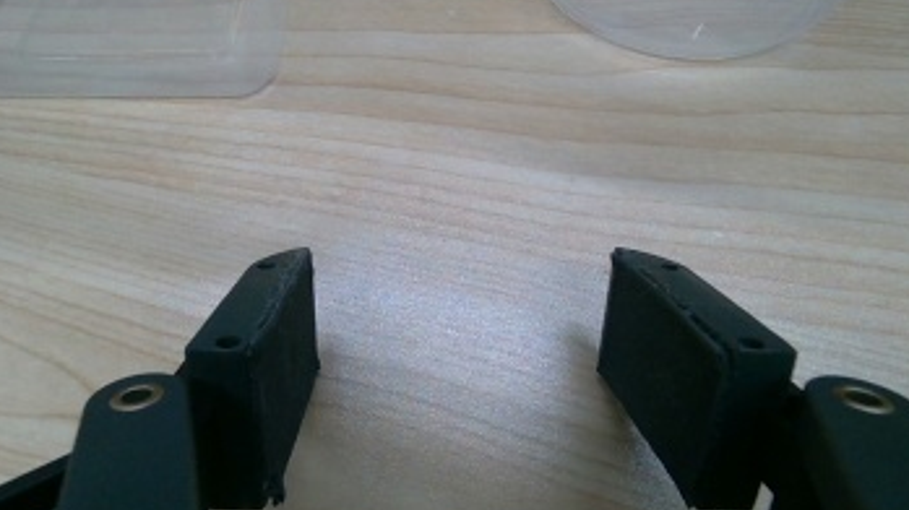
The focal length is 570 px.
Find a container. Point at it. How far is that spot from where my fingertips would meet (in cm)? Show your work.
Where the fingertips would meet: at (457, 306), depth ~ 11.2 cm
Container: at (681, 9), depth ~ 15.8 cm
Forward = object depth - fingertip depth = 15.8 - 11.2 = 4.6 cm
Right of the fingertips ~ 6.6 cm
Down from the fingertips ~ -8.1 cm
Total distance = sqrt(forward**2 + right**2 + down**2) = sqrt(4.6**2 + 6.6**2 + (-8.1)**2) = 11.4 cm
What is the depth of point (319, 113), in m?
0.14
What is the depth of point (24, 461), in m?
0.10
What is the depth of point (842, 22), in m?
0.16
